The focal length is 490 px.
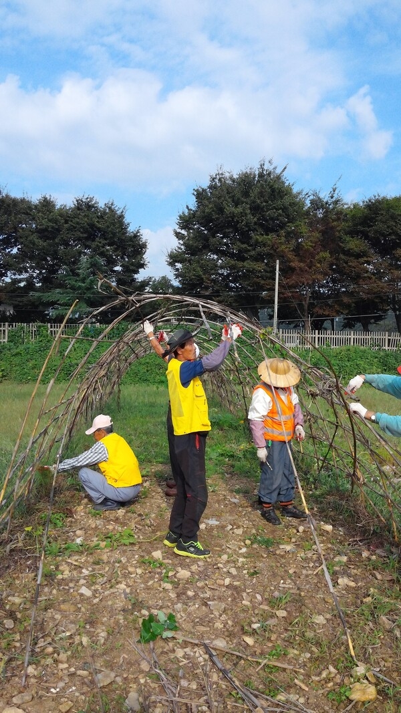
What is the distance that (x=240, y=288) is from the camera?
23.4 metres

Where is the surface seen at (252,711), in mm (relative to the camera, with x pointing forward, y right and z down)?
(2330, 246, 1689)

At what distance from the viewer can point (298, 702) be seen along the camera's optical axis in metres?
2.40

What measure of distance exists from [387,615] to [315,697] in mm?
838

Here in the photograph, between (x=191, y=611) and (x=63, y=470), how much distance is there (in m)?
1.80

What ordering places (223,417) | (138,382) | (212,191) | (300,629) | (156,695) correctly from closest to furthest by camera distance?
1. (156,695)
2. (300,629)
3. (223,417)
4. (138,382)
5. (212,191)

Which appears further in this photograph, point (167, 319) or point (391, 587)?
point (167, 319)

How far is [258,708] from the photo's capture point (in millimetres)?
2336

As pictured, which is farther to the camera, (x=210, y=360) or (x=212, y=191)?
(x=212, y=191)

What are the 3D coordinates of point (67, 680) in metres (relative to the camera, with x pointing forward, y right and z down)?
(2.51, -0.68, 1.66)

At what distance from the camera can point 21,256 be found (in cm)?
2433

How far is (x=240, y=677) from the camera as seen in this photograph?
100.0 inches

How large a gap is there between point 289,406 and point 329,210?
22946 mm

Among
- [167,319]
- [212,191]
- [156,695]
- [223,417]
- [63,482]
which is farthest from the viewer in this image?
[212,191]

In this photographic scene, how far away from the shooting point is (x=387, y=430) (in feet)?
11.7

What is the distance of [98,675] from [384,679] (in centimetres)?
147

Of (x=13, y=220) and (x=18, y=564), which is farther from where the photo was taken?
(x=13, y=220)

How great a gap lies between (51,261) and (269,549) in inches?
905

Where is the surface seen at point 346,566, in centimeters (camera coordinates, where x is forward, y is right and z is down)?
(359, 107, 154)

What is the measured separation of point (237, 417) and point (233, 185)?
747 inches

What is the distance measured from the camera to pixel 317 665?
2.65 m

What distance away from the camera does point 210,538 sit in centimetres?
402

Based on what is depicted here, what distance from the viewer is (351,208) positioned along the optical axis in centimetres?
2589
